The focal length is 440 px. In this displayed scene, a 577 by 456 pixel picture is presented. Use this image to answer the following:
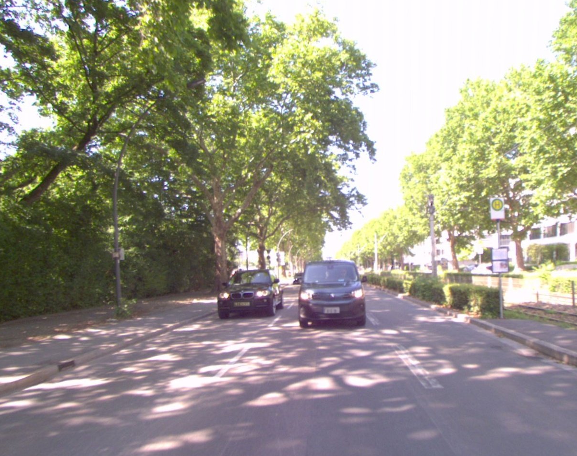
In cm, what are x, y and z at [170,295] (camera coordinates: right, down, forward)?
(-762, 461, 2967)

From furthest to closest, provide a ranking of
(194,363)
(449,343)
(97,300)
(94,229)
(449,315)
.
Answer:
1. (97,300)
2. (94,229)
3. (449,315)
4. (449,343)
5. (194,363)

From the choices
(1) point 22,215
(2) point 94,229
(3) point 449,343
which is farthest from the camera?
(2) point 94,229

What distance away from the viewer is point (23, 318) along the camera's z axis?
1617cm

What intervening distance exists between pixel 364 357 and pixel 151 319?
10406 mm

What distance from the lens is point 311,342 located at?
9.81 metres

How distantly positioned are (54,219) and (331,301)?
12.6 metres

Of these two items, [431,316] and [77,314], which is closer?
[431,316]

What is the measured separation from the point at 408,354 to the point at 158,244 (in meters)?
23.8

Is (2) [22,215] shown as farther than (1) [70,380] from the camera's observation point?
Yes

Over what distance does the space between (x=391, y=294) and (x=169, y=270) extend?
572 inches

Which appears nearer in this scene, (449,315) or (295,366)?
(295,366)

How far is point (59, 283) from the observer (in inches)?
702

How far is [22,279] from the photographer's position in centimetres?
1622

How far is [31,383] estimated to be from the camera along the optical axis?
7092mm

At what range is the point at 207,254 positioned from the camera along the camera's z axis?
38128 millimetres

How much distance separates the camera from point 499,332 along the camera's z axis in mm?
9381

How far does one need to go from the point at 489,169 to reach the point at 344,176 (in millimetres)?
15348

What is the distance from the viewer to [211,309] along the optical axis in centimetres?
1953

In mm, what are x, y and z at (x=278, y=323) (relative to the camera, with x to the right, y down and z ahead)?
(-241, 3090, 13917)

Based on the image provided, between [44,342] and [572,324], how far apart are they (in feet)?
44.2

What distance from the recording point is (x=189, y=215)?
32.9 m

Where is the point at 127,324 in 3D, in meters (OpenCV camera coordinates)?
(-5.18, 3.21, 14.69)
